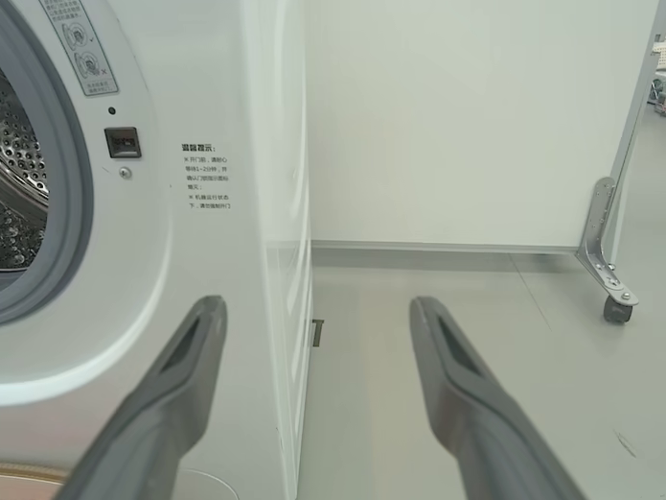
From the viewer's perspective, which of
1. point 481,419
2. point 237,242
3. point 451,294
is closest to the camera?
point 481,419

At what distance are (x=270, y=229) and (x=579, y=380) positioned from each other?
65.4 cm

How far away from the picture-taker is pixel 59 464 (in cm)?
45.3

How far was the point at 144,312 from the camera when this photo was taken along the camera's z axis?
0.369 metres

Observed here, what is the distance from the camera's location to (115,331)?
38.8 cm

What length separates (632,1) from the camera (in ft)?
2.666

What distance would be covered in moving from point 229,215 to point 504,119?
743 mm

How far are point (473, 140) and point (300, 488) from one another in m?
0.693

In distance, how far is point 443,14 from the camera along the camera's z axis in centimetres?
83.0

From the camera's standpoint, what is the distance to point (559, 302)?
38.27 inches

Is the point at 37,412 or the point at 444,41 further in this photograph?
the point at 444,41

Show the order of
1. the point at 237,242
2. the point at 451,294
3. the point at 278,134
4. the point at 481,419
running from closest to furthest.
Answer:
the point at 481,419 < the point at 237,242 < the point at 278,134 < the point at 451,294

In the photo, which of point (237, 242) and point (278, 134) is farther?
point (278, 134)

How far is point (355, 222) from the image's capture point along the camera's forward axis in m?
1.025

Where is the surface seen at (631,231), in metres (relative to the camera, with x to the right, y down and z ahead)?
(0.770, -0.046, 1.261)

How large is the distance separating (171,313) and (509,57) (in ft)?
2.530

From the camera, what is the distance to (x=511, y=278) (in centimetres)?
105.4

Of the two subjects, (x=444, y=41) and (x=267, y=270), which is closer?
(x=267, y=270)

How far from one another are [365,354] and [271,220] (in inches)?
20.53

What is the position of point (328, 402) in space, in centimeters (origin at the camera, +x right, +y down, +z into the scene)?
(-0.7, 23.5, 72.1)

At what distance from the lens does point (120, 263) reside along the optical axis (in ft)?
1.179

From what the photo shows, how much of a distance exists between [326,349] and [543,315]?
0.433 meters

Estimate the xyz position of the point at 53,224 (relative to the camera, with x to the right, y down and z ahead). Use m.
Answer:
(-0.209, -0.019, 0.338)
